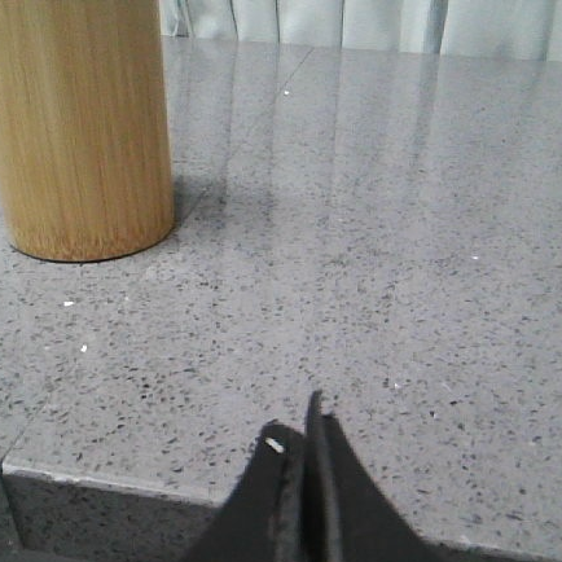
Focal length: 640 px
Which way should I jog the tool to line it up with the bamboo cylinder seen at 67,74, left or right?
Left, no doubt.
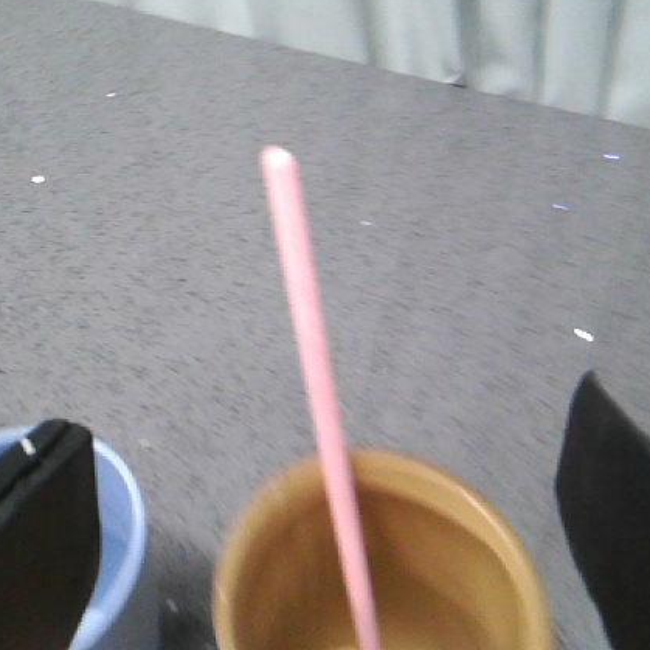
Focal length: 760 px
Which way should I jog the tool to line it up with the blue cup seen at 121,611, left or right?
Left, no doubt.
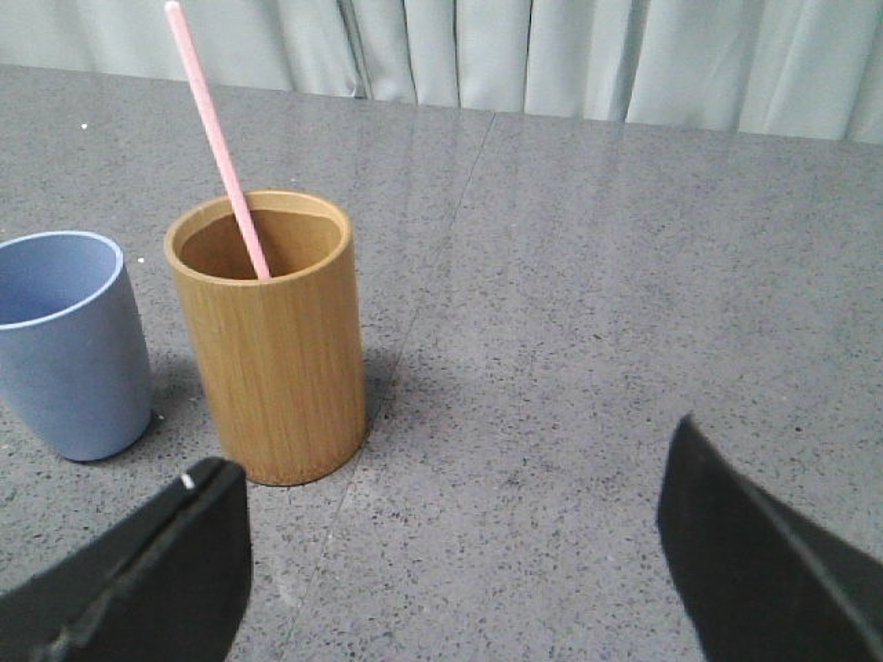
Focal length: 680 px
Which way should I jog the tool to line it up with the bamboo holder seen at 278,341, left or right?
Left, no doubt.
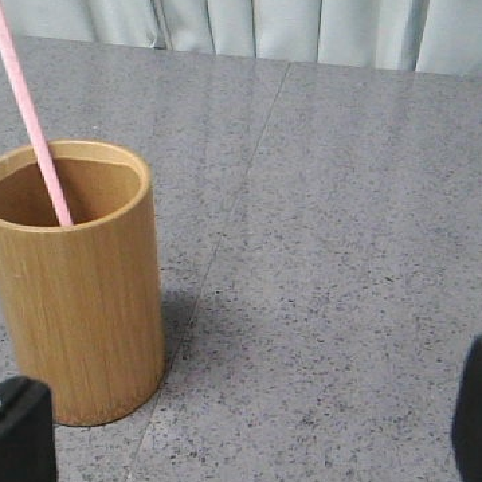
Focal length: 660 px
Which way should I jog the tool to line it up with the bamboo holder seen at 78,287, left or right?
Left, no doubt.
